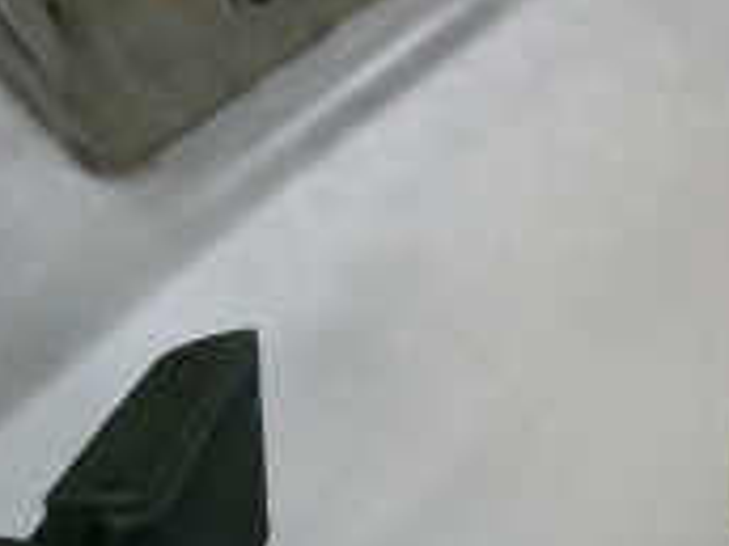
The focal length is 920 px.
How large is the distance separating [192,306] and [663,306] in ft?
0.35

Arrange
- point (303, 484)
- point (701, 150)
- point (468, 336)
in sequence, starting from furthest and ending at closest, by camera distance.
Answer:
point (701, 150) → point (468, 336) → point (303, 484)

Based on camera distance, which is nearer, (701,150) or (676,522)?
(676,522)

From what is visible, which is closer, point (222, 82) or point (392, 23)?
point (222, 82)

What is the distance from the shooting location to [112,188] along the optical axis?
8.00 inches

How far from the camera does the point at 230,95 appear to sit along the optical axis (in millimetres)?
214

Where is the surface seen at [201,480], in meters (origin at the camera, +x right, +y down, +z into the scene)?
(-0.014, 0.018, 0.079)

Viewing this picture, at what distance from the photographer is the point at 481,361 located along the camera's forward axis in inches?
7.78

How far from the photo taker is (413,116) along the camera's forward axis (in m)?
0.23

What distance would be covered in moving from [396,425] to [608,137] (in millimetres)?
98

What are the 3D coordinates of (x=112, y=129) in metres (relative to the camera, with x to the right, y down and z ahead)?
(-0.050, -0.029, 0.191)

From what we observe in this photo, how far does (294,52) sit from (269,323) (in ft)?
0.22

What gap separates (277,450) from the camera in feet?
0.60

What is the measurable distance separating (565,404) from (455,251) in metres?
0.04

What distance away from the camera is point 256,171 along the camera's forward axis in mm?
211

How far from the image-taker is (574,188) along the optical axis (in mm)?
224

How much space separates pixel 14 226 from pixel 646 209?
14.4 centimetres

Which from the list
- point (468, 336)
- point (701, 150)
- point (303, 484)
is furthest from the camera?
point (701, 150)

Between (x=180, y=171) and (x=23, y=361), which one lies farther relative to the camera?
(x=180, y=171)

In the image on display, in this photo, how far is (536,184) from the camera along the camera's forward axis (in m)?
0.22

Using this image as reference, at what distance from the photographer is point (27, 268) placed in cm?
19.1

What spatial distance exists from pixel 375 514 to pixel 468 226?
0.234 feet

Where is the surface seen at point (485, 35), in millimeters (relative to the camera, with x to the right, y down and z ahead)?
(32, -62, 242)
